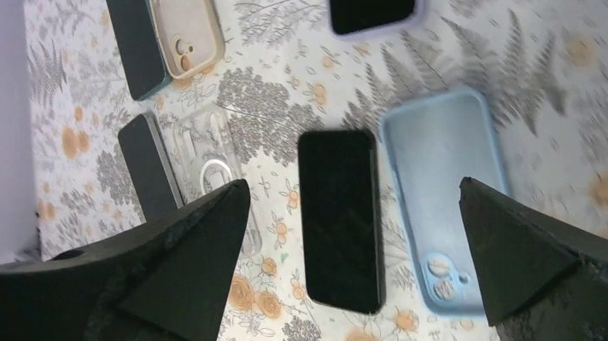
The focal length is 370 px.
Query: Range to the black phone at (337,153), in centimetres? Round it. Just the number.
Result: 29
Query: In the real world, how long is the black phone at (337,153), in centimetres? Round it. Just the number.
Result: 15
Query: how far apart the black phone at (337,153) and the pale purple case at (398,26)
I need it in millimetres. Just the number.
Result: 106
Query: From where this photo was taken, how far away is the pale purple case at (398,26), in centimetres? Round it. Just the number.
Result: 25
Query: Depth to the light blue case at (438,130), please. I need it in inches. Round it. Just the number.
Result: 10
